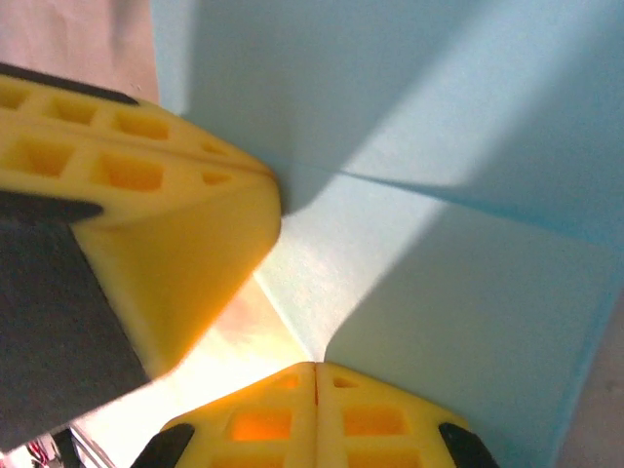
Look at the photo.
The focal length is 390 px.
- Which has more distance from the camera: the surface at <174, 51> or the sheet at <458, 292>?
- the surface at <174, 51>
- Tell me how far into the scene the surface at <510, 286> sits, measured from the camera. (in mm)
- about 60 mm
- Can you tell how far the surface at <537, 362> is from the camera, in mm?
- about 61 mm
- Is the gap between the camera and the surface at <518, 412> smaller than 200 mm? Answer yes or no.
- yes
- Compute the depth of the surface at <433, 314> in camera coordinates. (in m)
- about 0.070 m
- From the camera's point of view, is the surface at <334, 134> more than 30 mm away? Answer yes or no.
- yes
